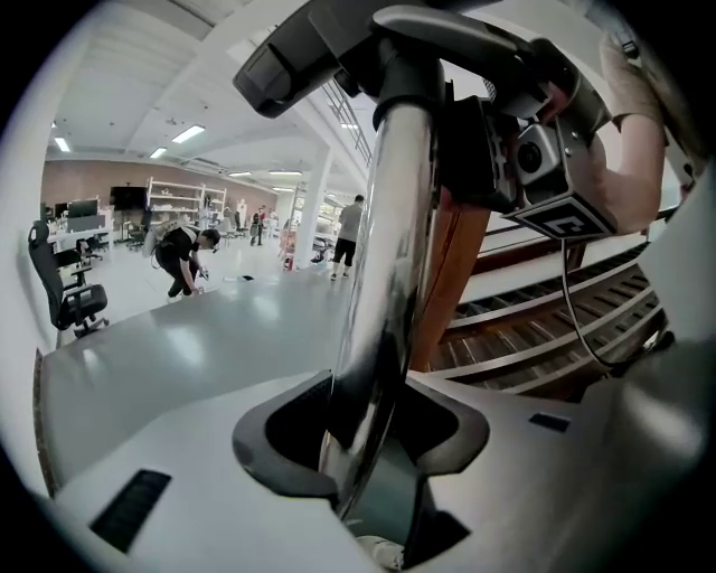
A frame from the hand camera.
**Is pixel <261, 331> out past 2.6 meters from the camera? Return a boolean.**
False

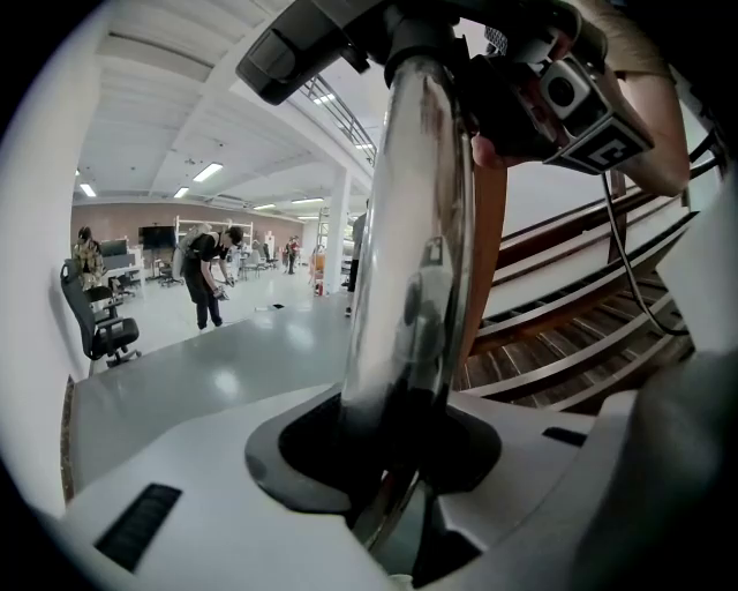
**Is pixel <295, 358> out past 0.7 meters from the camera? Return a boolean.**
True

